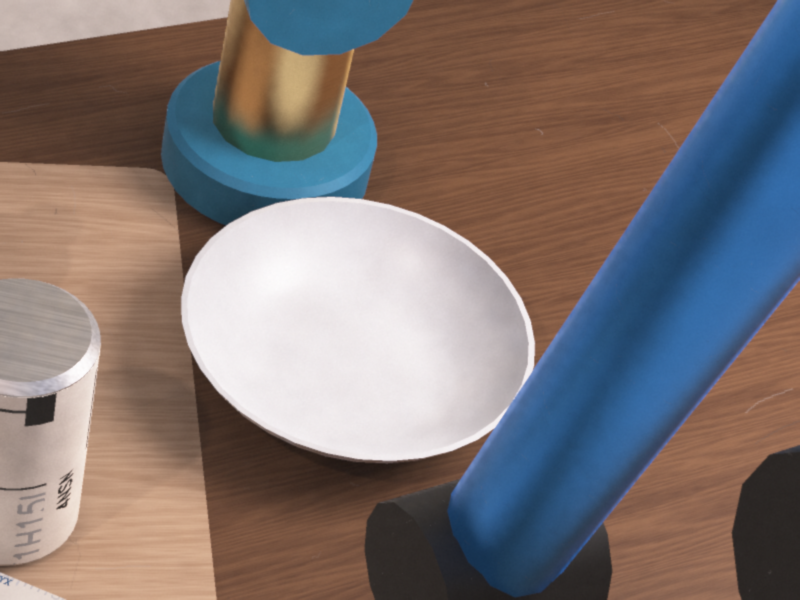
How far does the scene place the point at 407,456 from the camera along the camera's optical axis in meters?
0.954

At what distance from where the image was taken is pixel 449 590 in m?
0.727

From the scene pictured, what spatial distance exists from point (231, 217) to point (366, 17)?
0.461 ft

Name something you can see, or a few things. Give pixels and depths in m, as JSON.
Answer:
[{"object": "bowl", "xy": [357, 329], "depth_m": 1.051}]

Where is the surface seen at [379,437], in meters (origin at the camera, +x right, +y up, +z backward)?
(-0.010, -0.067, -1.003)

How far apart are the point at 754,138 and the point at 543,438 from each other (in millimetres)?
163

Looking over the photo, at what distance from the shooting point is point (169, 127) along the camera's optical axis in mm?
1088

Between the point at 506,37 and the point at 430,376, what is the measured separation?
0.295m

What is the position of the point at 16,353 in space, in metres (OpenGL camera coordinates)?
(-0.156, -0.022, -0.838)

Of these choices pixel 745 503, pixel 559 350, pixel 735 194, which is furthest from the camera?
pixel 559 350

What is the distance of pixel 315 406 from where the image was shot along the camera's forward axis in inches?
39.71

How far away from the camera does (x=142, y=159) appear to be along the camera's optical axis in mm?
1114

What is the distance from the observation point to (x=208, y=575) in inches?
36.64

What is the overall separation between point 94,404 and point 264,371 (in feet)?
0.283

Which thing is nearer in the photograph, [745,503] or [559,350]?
[745,503]

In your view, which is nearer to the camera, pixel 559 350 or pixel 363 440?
pixel 559 350

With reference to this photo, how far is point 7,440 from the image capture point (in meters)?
0.847

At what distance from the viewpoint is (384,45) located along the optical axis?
122.3cm
